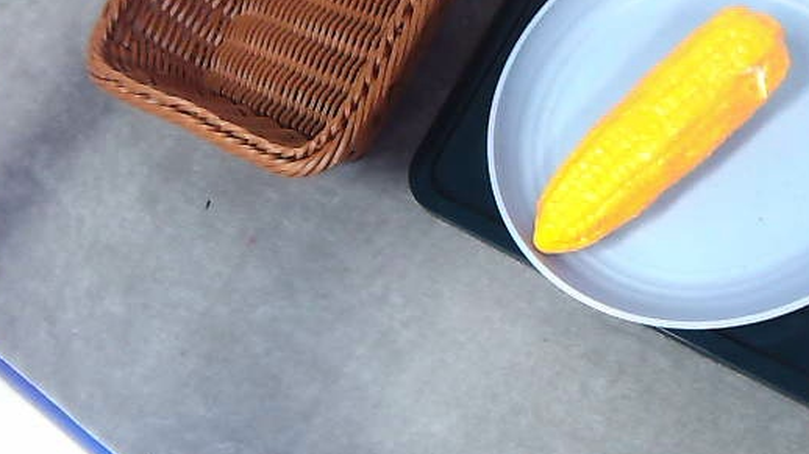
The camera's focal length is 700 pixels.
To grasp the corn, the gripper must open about 4 cm.
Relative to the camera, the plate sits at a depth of 32 cm.
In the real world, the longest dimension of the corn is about 14 cm.
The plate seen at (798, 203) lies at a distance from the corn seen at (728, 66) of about 7 cm.
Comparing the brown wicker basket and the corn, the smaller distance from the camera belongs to the corn.
